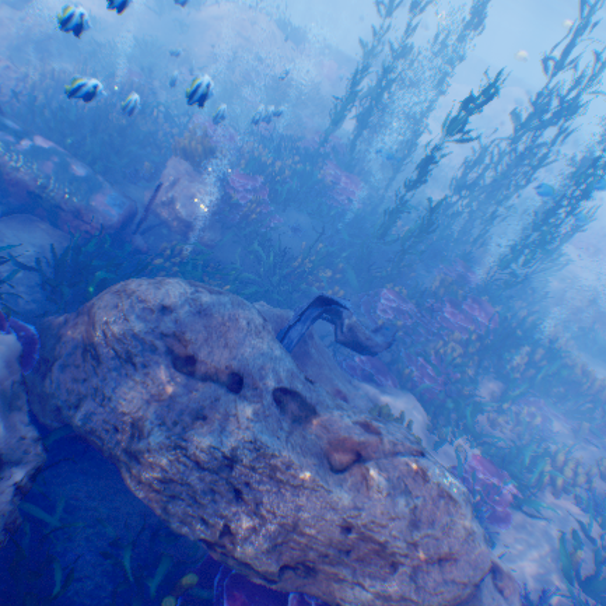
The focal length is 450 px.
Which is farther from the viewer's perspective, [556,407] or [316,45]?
[316,45]

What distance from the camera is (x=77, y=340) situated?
235 inches

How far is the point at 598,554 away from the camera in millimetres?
7673

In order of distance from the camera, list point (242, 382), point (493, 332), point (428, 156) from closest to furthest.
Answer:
point (242, 382), point (428, 156), point (493, 332)

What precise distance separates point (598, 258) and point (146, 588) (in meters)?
27.8

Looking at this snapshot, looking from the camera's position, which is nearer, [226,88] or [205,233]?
[205,233]

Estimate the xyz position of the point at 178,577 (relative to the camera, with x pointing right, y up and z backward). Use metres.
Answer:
(-1.61, -3.46, -5.87)

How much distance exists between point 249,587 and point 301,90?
2161 centimetres

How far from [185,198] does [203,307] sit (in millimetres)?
5058

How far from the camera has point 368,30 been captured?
4095cm

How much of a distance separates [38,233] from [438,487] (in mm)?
8137

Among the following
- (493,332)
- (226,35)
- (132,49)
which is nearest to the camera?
(493,332)

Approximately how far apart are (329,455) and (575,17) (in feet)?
161

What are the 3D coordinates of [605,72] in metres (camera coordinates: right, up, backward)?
(42.59, 32.95, -64.25)

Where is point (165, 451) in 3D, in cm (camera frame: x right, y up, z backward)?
(-161, -171, -525)

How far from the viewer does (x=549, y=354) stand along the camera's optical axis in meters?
11.9

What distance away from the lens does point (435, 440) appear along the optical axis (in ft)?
31.2

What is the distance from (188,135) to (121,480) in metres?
8.08

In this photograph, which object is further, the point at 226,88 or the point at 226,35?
the point at 226,35

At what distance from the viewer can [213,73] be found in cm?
1982

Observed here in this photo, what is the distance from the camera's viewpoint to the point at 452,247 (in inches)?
610

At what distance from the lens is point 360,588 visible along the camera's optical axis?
5.14 metres

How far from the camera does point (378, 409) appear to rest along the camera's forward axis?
820 cm
